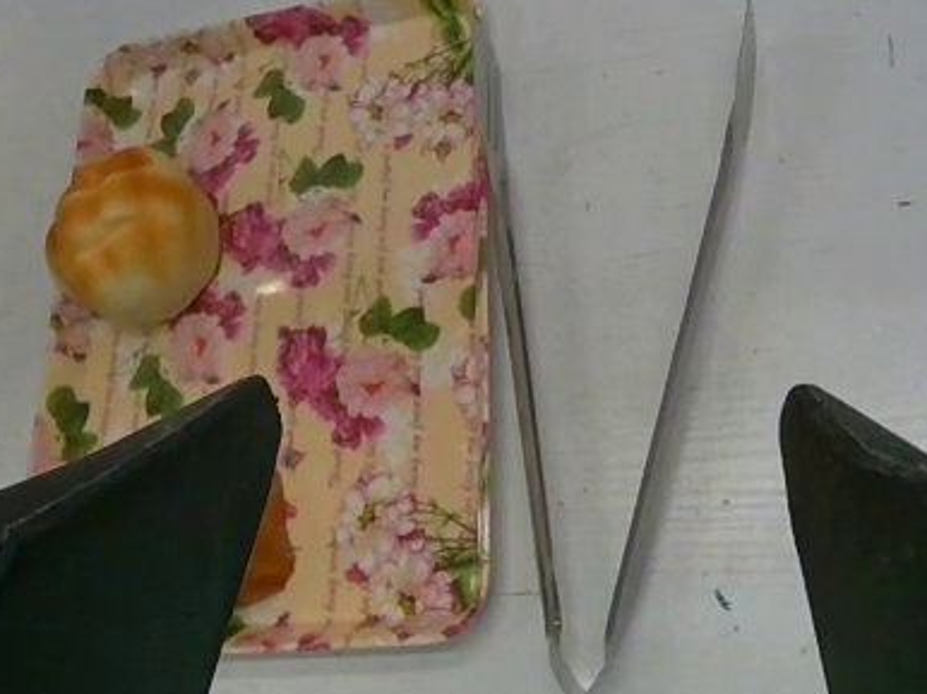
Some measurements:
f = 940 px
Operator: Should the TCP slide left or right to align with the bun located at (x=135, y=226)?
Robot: left
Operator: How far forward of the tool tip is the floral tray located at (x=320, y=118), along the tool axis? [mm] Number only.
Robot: 267
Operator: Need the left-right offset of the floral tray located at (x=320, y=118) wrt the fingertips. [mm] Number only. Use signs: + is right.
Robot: -112
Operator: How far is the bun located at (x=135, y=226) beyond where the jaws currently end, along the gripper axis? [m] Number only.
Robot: 0.193
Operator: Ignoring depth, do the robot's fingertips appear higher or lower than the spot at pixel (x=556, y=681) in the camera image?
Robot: higher
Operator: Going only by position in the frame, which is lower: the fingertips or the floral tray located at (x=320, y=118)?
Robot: the fingertips
